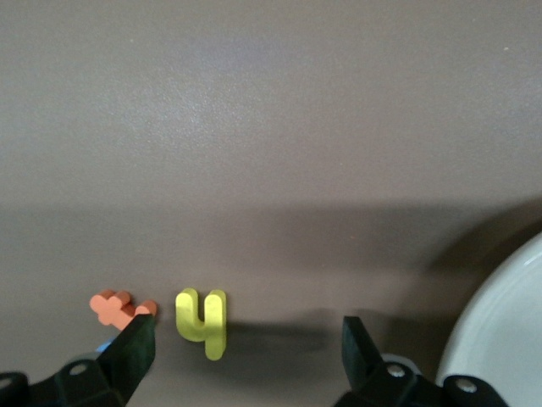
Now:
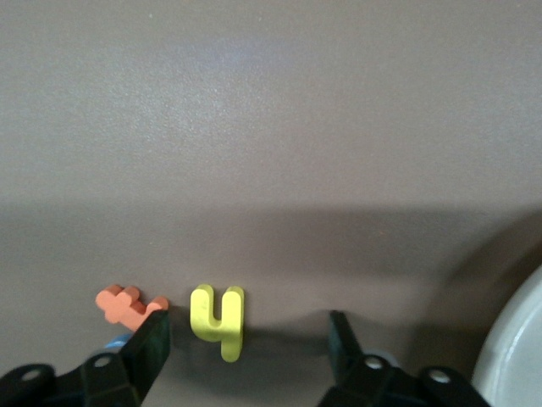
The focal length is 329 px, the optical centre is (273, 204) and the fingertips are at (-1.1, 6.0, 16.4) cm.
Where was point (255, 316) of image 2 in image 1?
[239, 316]
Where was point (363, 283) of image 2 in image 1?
[343, 280]
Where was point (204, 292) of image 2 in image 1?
[188, 295]
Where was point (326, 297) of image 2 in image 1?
[308, 295]
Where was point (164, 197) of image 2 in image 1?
[150, 208]
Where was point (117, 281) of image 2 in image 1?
[109, 287]
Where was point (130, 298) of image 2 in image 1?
[121, 301]
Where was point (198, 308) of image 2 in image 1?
[183, 310]
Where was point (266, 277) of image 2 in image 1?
[247, 280]
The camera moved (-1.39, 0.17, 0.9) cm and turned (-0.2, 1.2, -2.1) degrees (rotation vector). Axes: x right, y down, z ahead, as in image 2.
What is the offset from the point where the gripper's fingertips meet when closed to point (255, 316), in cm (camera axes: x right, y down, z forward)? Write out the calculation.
In image 1: (239, 316)
Lens distortion: small
Without the rotation = (239, 316) rotated by (0.2, -1.2, 2.1) degrees = (228, 314)
Shift in x = 228 - 255 = -27 px
Pixels from centre = 228 - 273 = -45 px
Depth = (focal length · move right - pixels from centre · move ahead) / shift = (329 · (-1.39) - (-45) · 0.9) / (-27) = (-457.31 - (-40.5)) / (-27) = -416.81 / (-27) = 15.4 cm
Right of the camera = (x - centre x) · depth / focal length = (255 - 273) · 15.4 / 329 = -0.8 cm
Down from the camera = (y - centre y) · depth / focal length = (316 - 204) · 15.4 / 329 = 5.2 cm
Offset = (right, down, depth) - fingertips = (-0.8, 5.2, 15.4) - (-1.1, 6.0, 16.4) = (0.3, -0.8, -1.0) cm
Between the fingers? yes
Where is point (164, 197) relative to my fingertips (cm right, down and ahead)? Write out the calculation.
In image 1: (150, 208)
Lens distortion: small
Without the rotation = (150, 208) rotated by (0.2, -1.2, 2.1) degrees = (142, 202)
Shift in x = 142 - 164 = -22 px
Pixels from centre = 142 - 273 = -131 px
Depth = (focal length · move right - pixels from centre · move ahead) / shift = (329 · (-1.39) - (-131) · 0.9) / (-22) = (-457.31 - (-117.9)) / (-22) = -339.41 / (-22) = 15.4 cm
Right of the camera = (x - centre x) · depth / focal length = (164 - 273) · 15.4 / 329 = -5.1 cm
Down from the camera = (y - centre y) · depth / focal length = (197 - 204) · 15.4 / 329 = -0.3 cm
Offset = (right, down, depth) - fingertips = (-5.1, -0.3, 15.4) - (-1.1, 6.0, 16.4) = (-4.0, -6.3, -1.0) cm
Between the fingers? no
